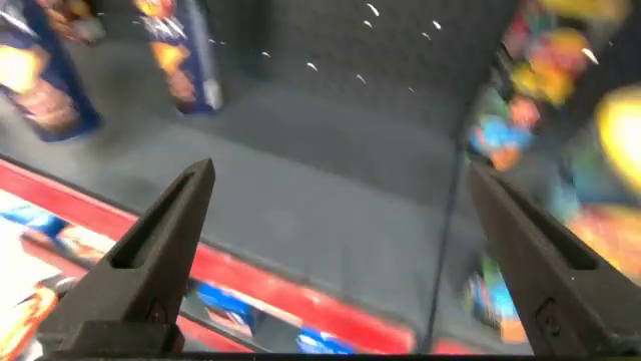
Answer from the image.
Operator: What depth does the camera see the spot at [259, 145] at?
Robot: approximately 421 millimeters
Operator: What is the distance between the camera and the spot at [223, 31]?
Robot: approximately 491 millimeters
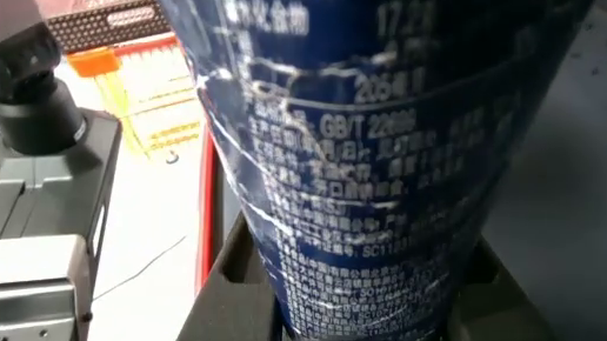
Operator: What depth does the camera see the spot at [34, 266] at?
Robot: approximately 377 millimeters
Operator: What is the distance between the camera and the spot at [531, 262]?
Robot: approximately 215 millimeters
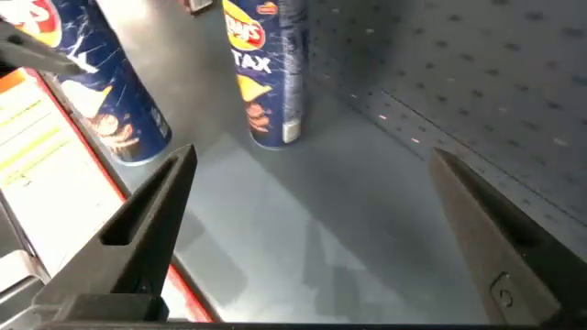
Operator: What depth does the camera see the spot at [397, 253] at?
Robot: approximately 322 millimeters
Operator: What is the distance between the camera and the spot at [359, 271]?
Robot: approximately 314 millimeters
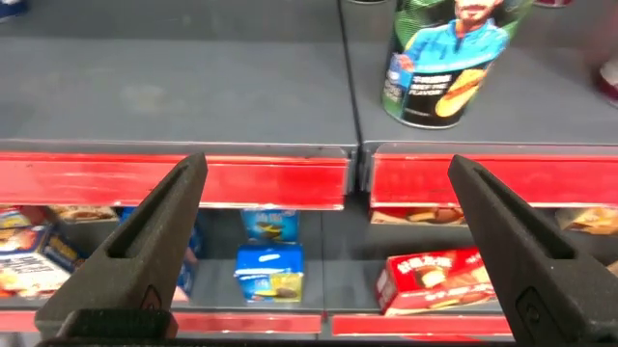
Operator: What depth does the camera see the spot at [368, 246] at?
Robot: approximately 587 millimeters
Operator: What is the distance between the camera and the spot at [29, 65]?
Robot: approximately 276 millimeters
